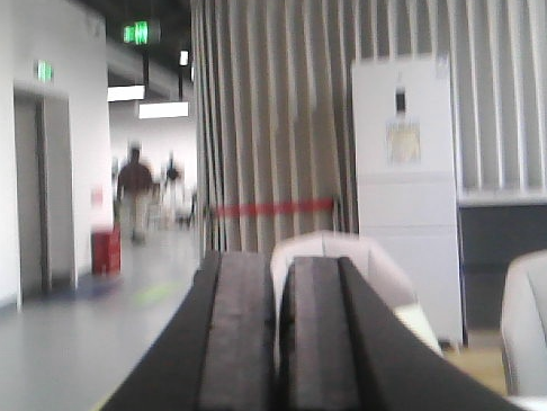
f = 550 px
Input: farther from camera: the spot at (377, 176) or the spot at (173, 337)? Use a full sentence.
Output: Of the spot at (377, 176) and the spot at (173, 337), the one farther from the camera is the spot at (377, 176).
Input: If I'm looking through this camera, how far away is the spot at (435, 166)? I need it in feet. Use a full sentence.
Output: The distance between the lens and the spot at (435, 166) is 10.8ft.
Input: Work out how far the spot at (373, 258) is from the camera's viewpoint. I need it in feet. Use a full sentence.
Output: In camera coordinates, the spot at (373, 258) has a depth of 6.0ft.
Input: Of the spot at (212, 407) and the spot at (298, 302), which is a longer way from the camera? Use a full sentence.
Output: Of the two, the spot at (212, 407) and the spot at (298, 302), the farther is the spot at (298, 302).
